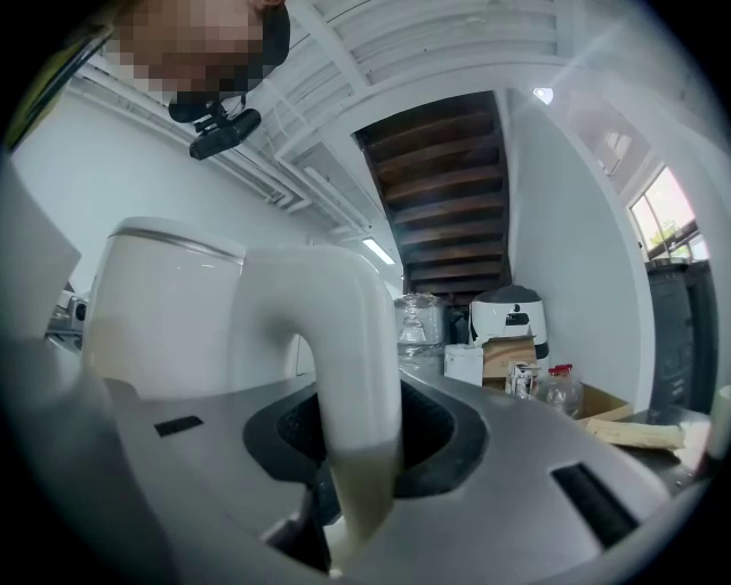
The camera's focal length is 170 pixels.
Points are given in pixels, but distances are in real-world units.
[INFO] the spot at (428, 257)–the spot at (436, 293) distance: 57.5 centimeters
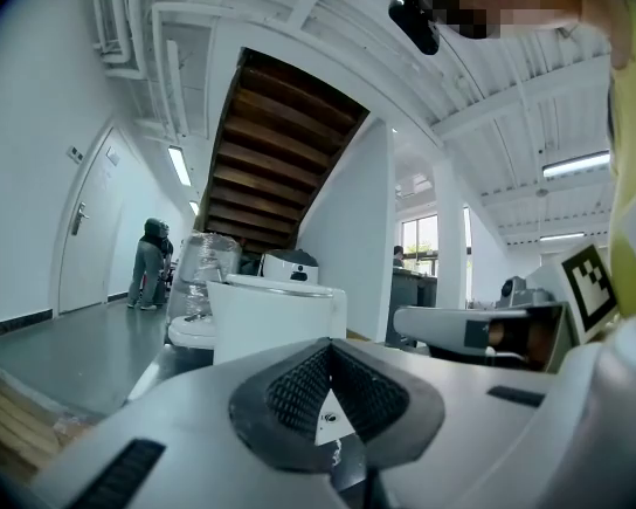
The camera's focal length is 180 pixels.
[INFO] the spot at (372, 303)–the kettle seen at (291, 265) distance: 79.3 centimeters
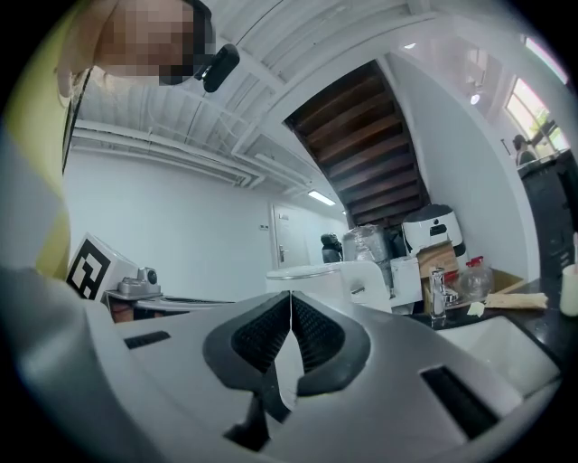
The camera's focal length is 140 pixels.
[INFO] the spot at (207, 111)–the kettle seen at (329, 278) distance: 220.1 centimeters
